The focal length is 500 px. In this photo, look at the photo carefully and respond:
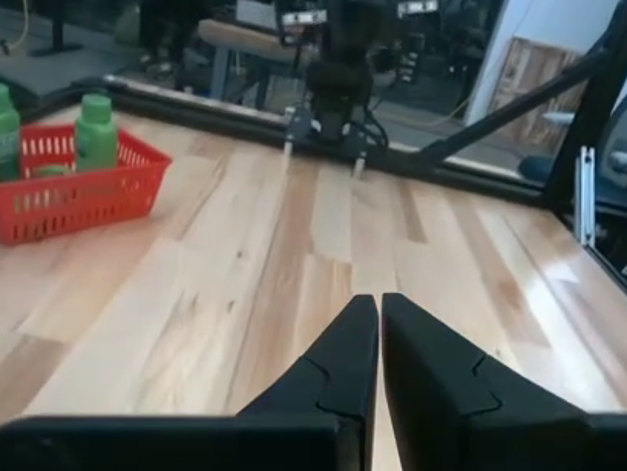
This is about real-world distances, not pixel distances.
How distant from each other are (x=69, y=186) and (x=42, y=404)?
180mm

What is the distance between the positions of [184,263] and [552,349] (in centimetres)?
32.1

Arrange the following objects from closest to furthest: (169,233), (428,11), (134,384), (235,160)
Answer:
1. (134,384)
2. (169,233)
3. (428,11)
4. (235,160)

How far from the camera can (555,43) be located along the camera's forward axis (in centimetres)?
372.6

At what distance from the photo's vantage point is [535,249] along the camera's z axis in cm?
60.0

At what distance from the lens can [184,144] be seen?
26.38 inches

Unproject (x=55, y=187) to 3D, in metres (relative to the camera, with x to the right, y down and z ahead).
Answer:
(-0.194, -0.036, 0.382)

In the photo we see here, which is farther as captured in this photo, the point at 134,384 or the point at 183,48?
the point at 183,48

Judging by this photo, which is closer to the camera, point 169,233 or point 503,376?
point 503,376

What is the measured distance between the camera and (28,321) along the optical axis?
0.324 m

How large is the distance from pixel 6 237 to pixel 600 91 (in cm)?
70.5

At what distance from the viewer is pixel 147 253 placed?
0.419 m

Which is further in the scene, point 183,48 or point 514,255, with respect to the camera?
point 183,48

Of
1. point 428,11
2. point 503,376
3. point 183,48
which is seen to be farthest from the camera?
point 183,48

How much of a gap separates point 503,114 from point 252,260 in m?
0.442

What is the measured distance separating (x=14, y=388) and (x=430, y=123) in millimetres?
3655

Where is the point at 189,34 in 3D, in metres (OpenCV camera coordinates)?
(-0.887, -1.444, 3.582)

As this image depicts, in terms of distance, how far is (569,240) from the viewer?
0.653 meters

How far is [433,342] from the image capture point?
0.259ft

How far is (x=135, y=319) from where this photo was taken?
1.133ft

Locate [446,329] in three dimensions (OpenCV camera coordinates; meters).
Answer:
(0.023, 0.016, 0.085)

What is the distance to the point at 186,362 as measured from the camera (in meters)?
0.319
